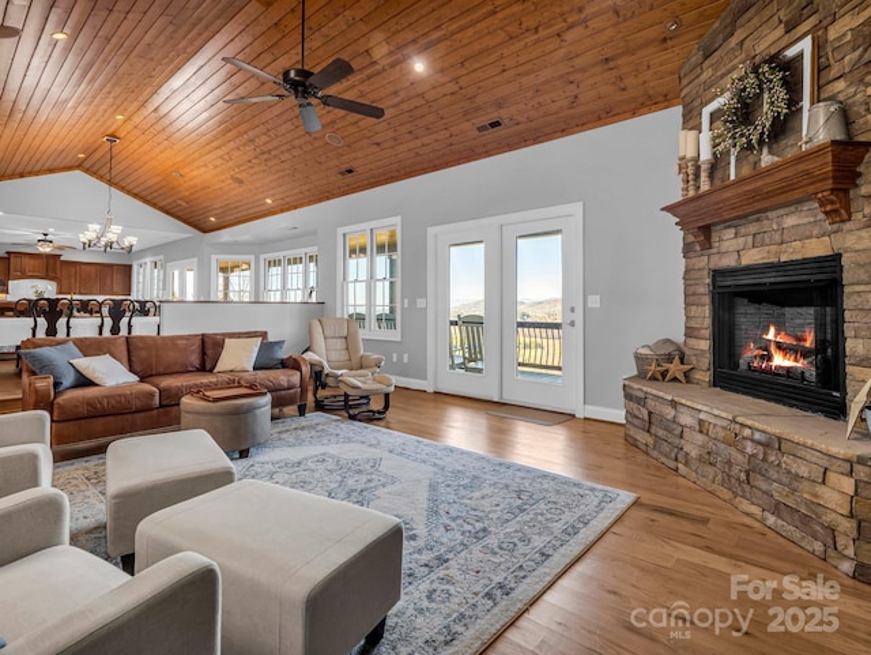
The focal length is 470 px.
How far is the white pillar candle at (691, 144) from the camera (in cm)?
354.1
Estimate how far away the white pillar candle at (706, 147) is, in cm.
343.8
